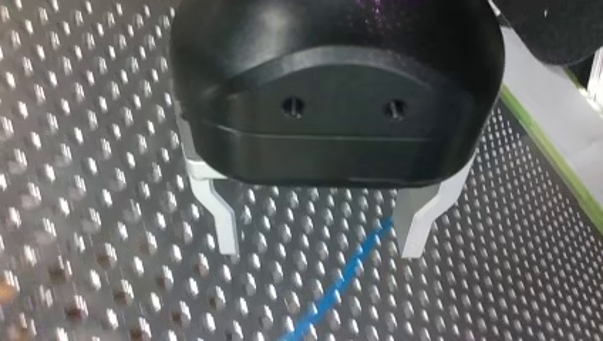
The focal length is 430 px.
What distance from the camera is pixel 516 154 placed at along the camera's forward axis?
19.25 inches

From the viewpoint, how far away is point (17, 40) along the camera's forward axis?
234 mm

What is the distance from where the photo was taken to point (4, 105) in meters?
0.21

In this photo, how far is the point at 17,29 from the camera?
23.4cm

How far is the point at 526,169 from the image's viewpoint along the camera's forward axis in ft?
1.58

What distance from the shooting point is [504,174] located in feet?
1.49

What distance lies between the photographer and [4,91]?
0.22 m

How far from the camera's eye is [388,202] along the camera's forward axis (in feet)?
1.05

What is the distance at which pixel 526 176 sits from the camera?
476 millimetres
